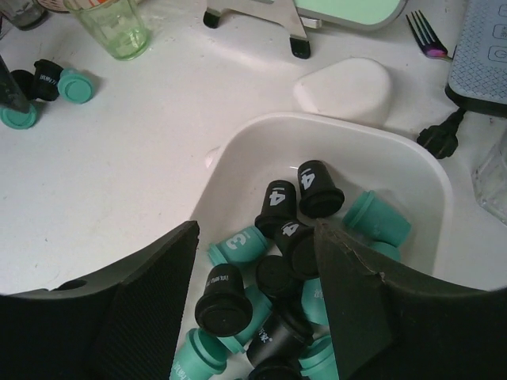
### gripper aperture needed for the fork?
0.8 in

